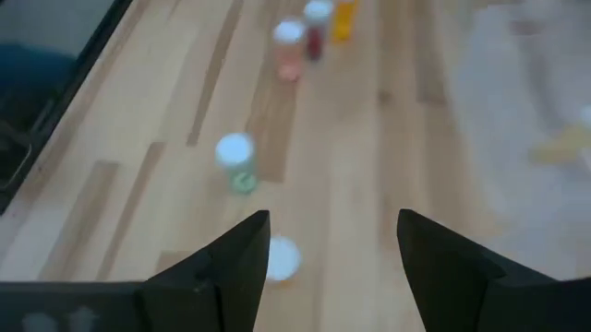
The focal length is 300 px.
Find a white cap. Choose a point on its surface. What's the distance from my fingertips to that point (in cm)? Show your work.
Where the fingertips would meet: pixel (325, 218), depth ~ 10.9 cm
White cap: pixel (235, 148), depth ~ 22.0 cm
Forward = object depth - fingertip depth = 22.0 - 10.9 = 11.1 cm
Right of the fingertips ~ -5.6 cm
Down from the fingertips ~ -3.2 cm
Straight-line distance = sqrt(forward**2 + right**2 + down**2) = sqrt(11.1**2 + (-5.6)**2 + (-3.2)**2) = 12.8 cm
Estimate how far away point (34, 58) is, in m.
0.326
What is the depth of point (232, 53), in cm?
35.0
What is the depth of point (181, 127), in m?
0.299
